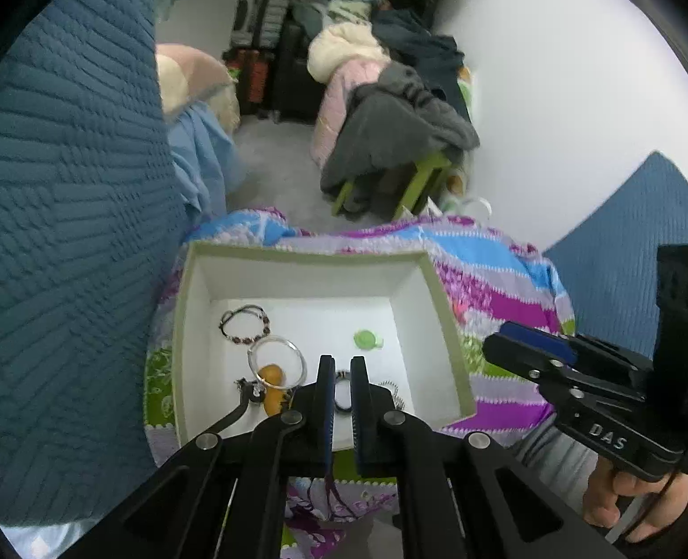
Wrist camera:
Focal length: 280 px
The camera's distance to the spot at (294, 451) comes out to 6.6 centimeters.
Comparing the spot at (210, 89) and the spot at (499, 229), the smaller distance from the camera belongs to the spot at (210, 89).
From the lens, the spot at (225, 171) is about 48.9 centimeters away.
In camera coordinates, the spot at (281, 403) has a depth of 24.4 centimeters.
